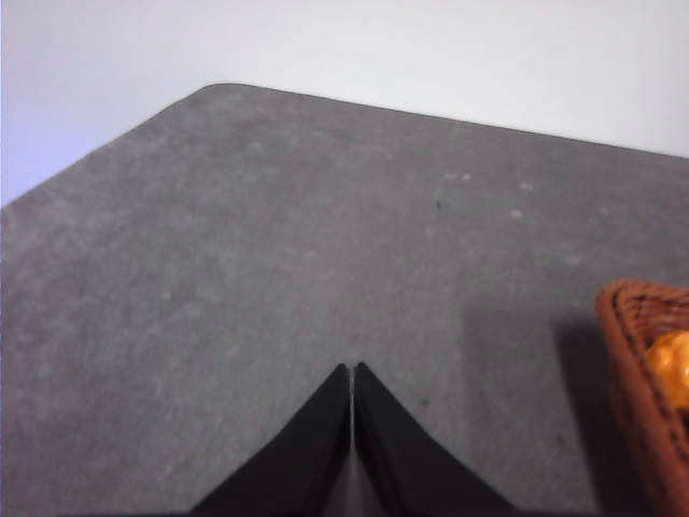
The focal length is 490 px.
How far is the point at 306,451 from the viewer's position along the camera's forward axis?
8.4 cm

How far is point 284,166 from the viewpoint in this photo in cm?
52.2

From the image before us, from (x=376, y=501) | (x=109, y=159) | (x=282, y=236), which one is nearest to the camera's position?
(x=376, y=501)

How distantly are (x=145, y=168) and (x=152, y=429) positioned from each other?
1.012 feet

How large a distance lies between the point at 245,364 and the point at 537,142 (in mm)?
554

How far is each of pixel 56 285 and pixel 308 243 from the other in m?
0.179

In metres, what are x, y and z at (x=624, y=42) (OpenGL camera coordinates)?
(0.348, 0.281, -0.641)

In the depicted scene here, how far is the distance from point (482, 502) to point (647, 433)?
17.3 centimetres

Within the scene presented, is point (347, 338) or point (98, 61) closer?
point (347, 338)

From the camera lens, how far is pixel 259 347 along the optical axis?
0.301m

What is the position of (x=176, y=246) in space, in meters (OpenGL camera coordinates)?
(-0.141, 0.009, -0.380)

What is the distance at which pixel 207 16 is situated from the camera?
0.706 metres

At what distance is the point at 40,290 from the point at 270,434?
18.9cm

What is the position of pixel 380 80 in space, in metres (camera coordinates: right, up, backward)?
(0.032, 0.259, -0.716)

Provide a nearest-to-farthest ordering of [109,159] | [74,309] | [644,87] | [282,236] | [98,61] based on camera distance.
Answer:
[74,309] → [282,236] → [109,159] → [644,87] → [98,61]

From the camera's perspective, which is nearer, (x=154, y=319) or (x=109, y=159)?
(x=154, y=319)

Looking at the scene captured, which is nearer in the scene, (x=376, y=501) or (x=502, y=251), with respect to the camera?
(x=376, y=501)

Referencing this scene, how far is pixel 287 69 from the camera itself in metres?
0.729

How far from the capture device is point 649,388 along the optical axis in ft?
0.715

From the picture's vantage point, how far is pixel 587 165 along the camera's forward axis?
2.082 feet

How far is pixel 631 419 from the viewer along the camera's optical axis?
242 millimetres

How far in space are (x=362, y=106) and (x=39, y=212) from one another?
0.466 metres

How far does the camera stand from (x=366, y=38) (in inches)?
27.08
